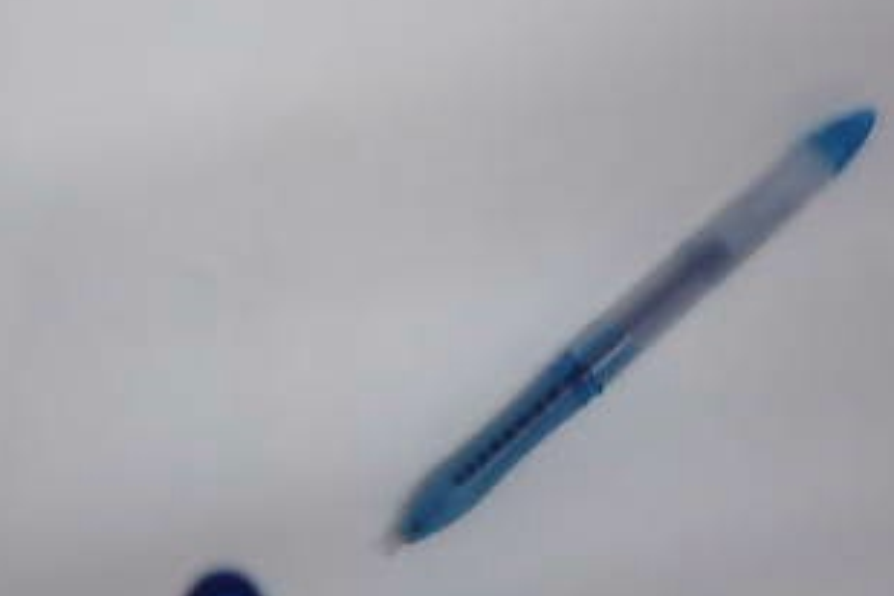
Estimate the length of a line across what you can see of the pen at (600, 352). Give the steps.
Physical span ≈ 13.7 cm
Edge pixels: (393, 543), (863, 110)
Span in pixels = sqrt((863 - 393)^2 + (543 - 110)^2) = 639 px
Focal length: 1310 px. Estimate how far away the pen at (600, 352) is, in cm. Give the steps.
Distance = focal length * physical span / span in pixels = 1310 * 13.7 / 639 = 28.1 cm
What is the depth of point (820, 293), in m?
0.280
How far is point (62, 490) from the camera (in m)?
0.250
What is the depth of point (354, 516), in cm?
26.0
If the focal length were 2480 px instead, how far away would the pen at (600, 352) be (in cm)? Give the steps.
Distance = focal length * physical span / span in pixels = 2480 * 13.7 / 639 = 53.2 cm
